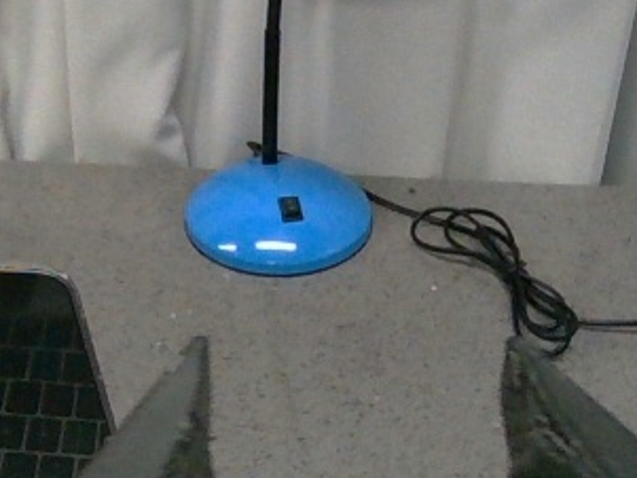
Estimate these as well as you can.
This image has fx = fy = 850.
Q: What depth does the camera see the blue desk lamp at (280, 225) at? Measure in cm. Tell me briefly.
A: 57.8 cm or so.
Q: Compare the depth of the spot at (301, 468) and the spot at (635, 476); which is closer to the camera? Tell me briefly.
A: Should be the spot at (635, 476).
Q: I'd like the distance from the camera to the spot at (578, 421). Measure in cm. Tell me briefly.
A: Close to 8.5 cm.
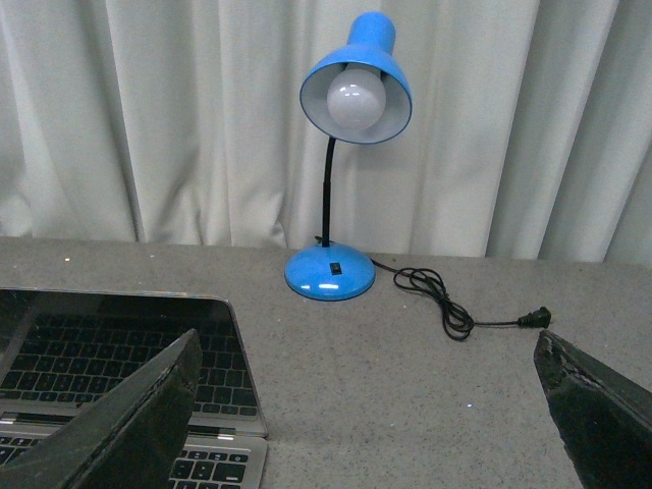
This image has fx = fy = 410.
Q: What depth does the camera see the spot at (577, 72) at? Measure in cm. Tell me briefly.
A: 53.2 cm or so.
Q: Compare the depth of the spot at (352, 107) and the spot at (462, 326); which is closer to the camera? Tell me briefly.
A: Should be the spot at (352, 107).
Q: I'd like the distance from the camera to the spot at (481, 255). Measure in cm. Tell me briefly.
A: Close to 67.4 cm.
